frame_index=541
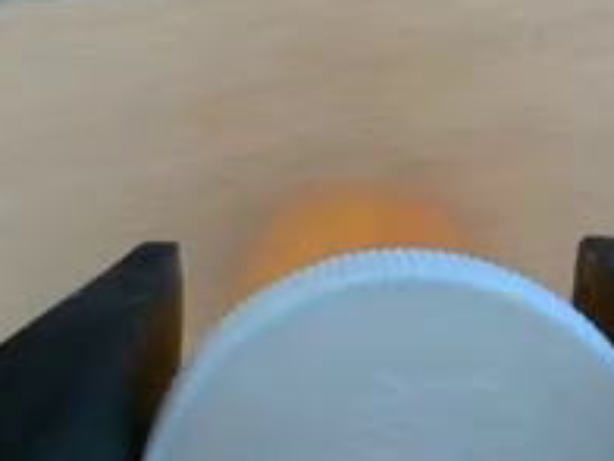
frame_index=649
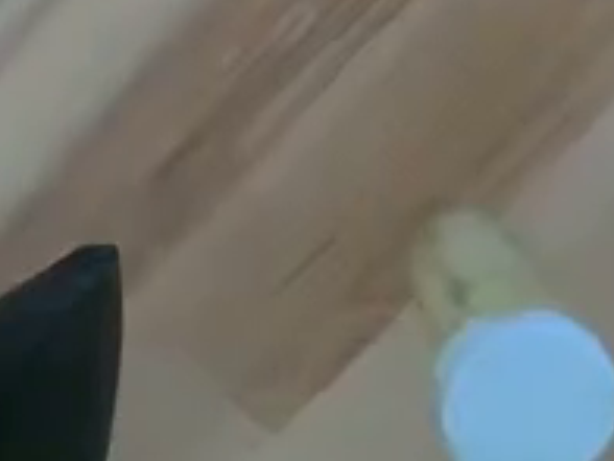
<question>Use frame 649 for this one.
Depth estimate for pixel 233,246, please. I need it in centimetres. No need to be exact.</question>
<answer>approx. 21 cm</answer>
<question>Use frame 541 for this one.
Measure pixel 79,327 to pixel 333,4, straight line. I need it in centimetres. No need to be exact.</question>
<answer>approx. 8 cm</answer>
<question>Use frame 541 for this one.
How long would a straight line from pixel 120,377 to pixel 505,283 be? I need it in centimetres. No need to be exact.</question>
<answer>approx. 3 cm</answer>
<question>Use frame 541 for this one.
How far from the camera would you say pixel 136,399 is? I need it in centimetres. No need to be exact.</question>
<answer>approx. 9 cm</answer>
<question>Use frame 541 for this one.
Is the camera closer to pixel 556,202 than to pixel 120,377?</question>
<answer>no</answer>
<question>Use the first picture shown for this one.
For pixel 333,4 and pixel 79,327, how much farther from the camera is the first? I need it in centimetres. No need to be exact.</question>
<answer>approx. 6 cm</answer>
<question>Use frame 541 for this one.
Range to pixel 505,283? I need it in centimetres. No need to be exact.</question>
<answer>approx. 8 cm</answer>
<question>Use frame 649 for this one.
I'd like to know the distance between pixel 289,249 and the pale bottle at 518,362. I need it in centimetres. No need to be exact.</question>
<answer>approx. 7 cm</answer>
